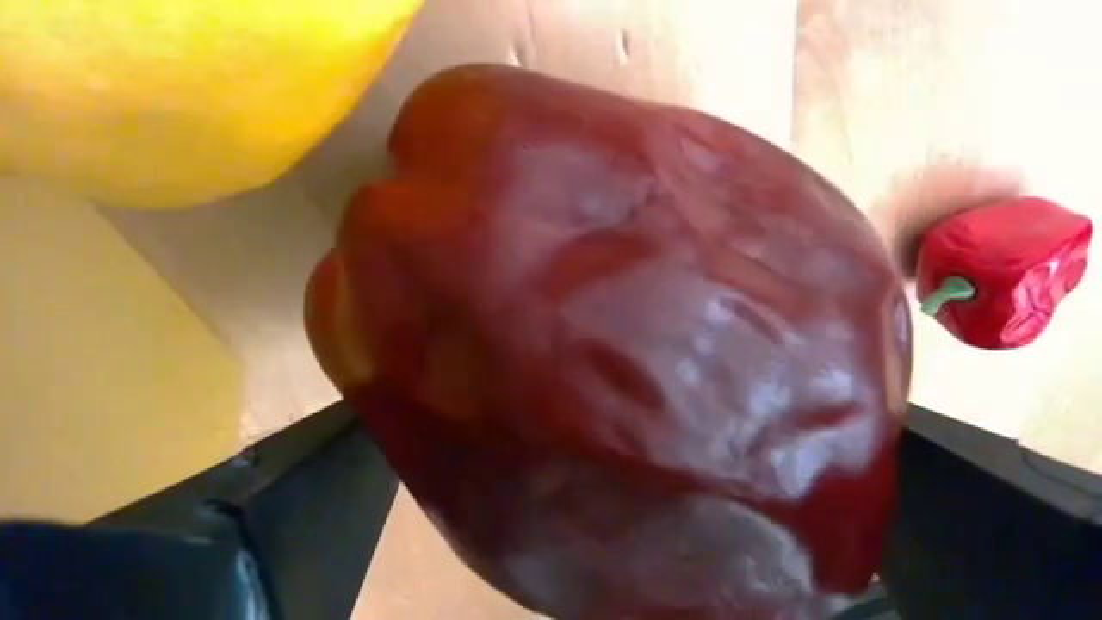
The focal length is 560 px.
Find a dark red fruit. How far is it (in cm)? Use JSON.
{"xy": [620, 347], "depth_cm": 6.2}
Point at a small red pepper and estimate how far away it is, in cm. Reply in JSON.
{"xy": [999, 266], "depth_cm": 12.2}
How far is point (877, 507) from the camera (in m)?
0.070
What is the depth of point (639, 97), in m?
0.108
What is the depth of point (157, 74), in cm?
5.1
